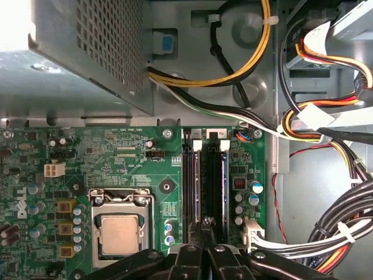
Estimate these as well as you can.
(1) What is the depth value of the power supply seen at (87,46)?
Solution: Approximately 0.072 metres.
(2) Checking: how far is point (168,170) from the processor socket seen at (119,233)?
Solution: Roughly 0.064 metres.
(3) distance camera the processor socket seen at (119,233)
Solution: That's 0.184 metres.
(4) How far into the scene is point (150,150), counting from the camera?
Solution: That's 0.187 metres.
(5) Of the two, point (353,96) and point (63,243), which is closest to the camera?
Solution: It's point (353,96).
(6) how far apart point (182,19) and the power supply seen at (87,46)
Solution: Approximately 0.147 metres.
(7) How far is point (155,85) from where the picture was taken?
Solution: Looks like 0.195 metres.
